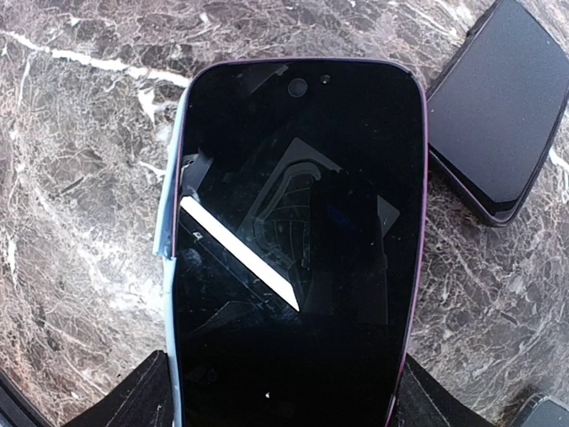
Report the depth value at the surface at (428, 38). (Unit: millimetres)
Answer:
Around 136 mm.
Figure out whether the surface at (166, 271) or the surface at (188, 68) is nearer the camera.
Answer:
The surface at (166, 271).
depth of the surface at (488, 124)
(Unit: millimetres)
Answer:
Around 122 mm.
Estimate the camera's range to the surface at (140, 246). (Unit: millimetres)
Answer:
Around 132 mm.
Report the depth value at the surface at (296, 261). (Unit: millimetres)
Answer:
Around 83 mm.
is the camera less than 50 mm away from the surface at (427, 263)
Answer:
No.
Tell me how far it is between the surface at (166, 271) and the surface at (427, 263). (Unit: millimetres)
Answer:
Around 113 mm.
